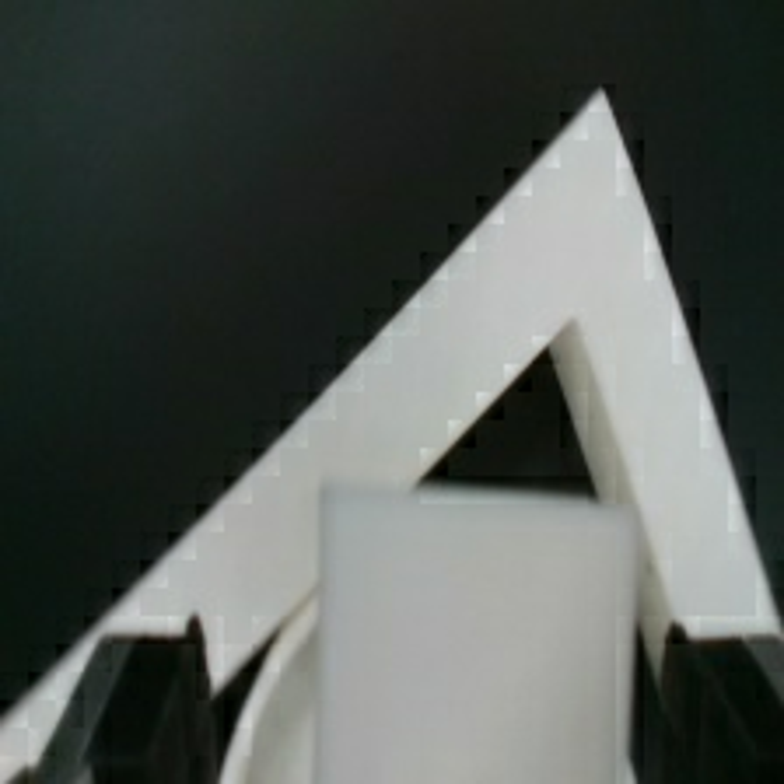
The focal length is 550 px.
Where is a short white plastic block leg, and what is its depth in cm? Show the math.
Position in the image: (467, 635)
Edge pixels: (320, 637), (631, 637)
Size in the image = 631 - 320 = 311 px
Physical size ≈ 3.5 cm
Depth = focal length × physical size / size in the image = 550 × 3.5 / 311 = 6.2 cm
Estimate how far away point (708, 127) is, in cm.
14.9
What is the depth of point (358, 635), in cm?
6.2
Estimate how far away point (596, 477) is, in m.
0.146
